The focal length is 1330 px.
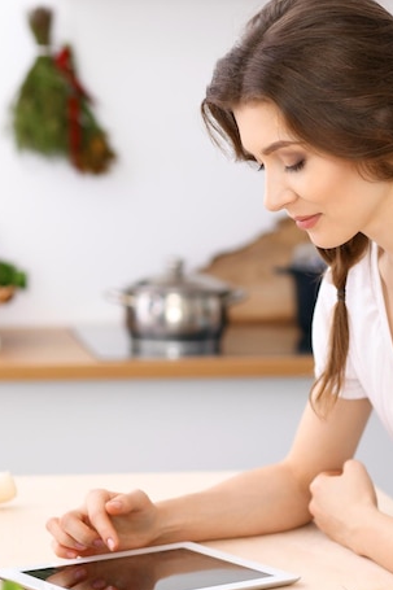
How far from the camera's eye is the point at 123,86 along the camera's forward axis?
11.3 ft

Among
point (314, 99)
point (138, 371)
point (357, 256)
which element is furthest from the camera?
point (138, 371)

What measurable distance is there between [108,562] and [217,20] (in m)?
2.31

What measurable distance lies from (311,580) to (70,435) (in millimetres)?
1652

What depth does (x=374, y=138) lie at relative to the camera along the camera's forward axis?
1435 mm

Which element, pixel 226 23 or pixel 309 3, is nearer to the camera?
pixel 309 3

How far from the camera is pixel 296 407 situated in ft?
9.78

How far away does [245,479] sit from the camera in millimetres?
1670

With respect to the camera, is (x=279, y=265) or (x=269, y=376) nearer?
(x=269, y=376)

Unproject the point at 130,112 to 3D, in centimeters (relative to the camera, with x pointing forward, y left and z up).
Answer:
(345, 17, 47)

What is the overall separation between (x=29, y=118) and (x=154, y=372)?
2.73 feet

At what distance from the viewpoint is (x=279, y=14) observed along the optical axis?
4.81 feet

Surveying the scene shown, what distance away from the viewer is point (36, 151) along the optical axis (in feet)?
11.0

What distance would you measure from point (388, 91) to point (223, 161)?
6.81 ft

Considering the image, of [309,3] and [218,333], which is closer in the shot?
[309,3]

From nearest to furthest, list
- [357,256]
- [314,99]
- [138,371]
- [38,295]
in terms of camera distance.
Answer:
1. [314,99]
2. [357,256]
3. [138,371]
4. [38,295]

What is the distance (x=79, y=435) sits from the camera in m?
2.94

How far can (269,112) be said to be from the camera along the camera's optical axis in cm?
143

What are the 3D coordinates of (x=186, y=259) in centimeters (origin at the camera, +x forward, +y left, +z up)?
(350, 3, 9)

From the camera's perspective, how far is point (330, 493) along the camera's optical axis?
5.10 ft

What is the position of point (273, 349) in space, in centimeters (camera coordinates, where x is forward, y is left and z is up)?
(303, -17, -12)

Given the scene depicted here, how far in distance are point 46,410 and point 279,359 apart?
20.5 inches

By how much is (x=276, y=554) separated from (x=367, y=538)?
11cm
